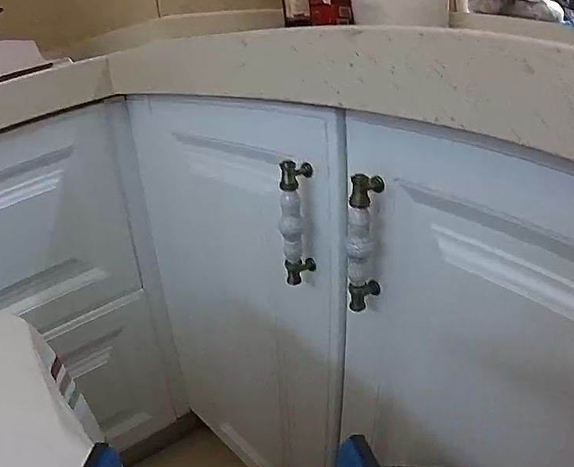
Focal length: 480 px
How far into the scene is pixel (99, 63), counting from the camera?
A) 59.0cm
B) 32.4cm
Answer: A)
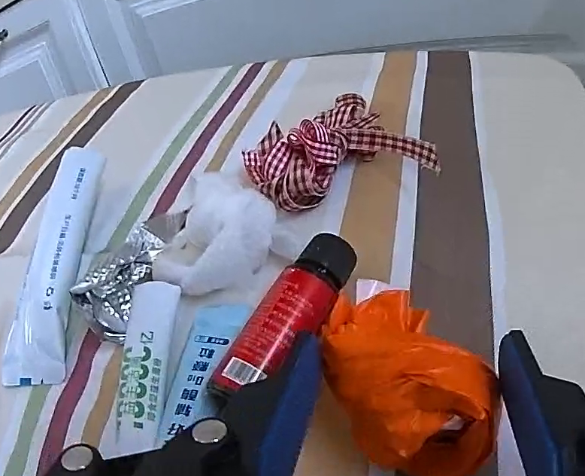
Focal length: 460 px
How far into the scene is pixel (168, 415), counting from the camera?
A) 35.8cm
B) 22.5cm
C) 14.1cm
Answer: C)
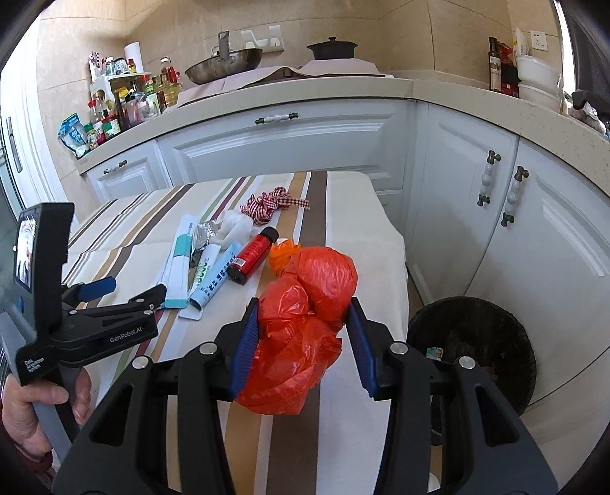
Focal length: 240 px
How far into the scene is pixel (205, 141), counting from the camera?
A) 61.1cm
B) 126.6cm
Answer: A)
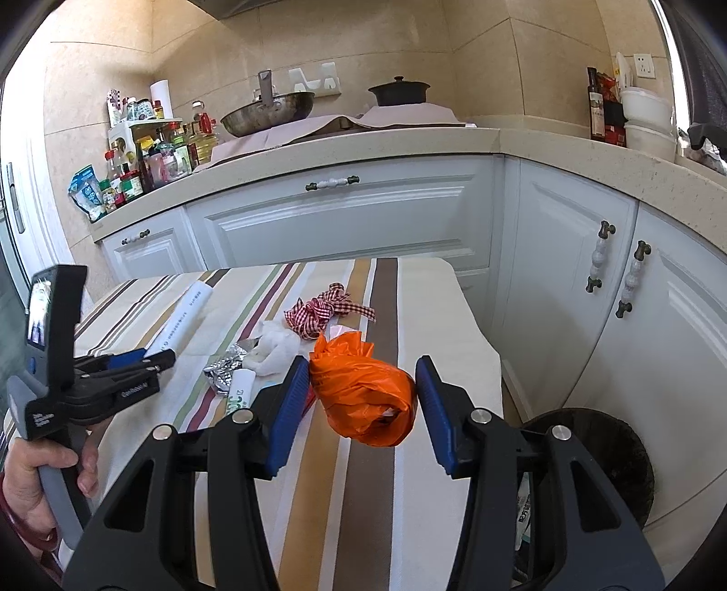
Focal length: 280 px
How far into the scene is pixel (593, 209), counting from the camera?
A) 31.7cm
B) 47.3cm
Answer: A)
